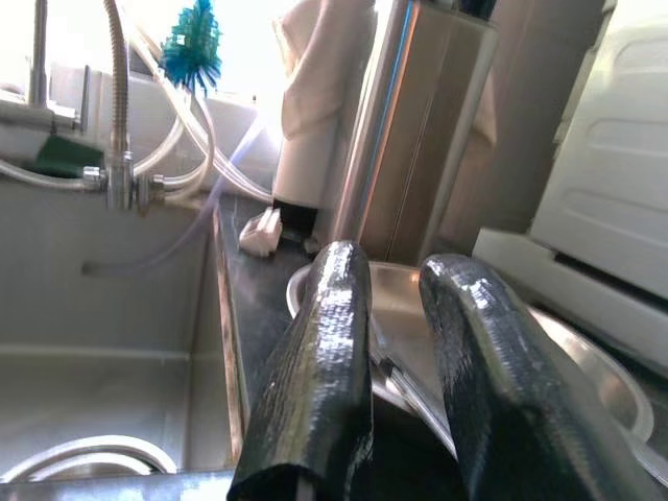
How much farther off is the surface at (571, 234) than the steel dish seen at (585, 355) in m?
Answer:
0.257 m
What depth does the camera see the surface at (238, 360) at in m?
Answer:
0.228 m
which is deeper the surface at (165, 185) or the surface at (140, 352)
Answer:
the surface at (140, 352)
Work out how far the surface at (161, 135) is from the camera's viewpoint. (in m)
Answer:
0.516 m
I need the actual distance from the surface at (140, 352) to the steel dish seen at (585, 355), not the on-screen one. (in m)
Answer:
0.532 m
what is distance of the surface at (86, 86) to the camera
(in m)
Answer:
0.479 m
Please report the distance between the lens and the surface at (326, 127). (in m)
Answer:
0.453 m
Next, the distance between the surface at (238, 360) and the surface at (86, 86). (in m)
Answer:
0.428 m
